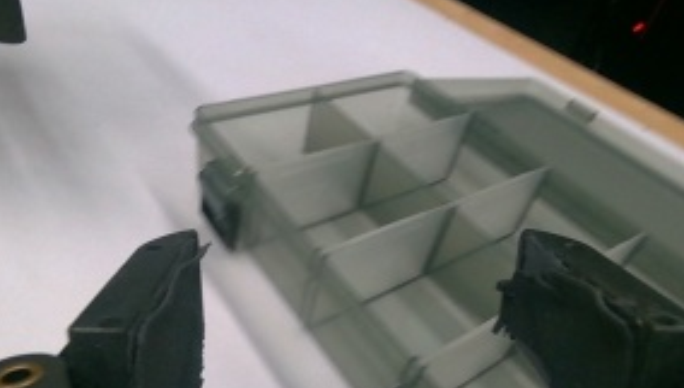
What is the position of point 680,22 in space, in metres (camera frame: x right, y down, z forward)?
(1.086, -0.547, 1.784)

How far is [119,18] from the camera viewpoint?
387 millimetres

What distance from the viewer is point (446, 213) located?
20.7 centimetres

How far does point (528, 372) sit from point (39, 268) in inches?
7.64

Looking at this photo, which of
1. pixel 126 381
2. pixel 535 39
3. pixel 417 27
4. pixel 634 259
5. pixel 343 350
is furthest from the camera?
pixel 535 39

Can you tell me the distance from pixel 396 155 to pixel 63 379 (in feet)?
0.67

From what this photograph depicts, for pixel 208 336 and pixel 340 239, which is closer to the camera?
pixel 208 336

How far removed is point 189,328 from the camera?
0.268 feet

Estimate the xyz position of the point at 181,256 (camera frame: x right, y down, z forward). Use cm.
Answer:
(-2.6, 1.0, 8.3)

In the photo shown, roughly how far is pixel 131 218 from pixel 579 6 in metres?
1.47

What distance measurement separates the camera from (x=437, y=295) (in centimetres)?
22.4

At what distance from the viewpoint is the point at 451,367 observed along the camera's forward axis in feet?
0.54

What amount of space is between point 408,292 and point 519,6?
57.66 inches

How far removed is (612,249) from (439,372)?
0.309 feet

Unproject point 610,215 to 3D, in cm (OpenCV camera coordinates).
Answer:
(11.2, 0.9, 22.5)

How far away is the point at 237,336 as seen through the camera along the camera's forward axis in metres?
0.19

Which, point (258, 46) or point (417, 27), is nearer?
point (258, 46)

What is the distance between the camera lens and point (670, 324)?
0.223 ft

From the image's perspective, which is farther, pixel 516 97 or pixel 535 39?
pixel 535 39

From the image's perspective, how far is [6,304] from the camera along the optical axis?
0.599 feet

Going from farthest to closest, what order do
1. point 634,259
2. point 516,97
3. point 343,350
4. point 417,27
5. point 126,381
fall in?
1. point 417,27
2. point 516,97
3. point 634,259
4. point 343,350
5. point 126,381

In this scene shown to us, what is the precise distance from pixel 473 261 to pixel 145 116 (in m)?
0.20

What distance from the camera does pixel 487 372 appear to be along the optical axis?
0.20 m
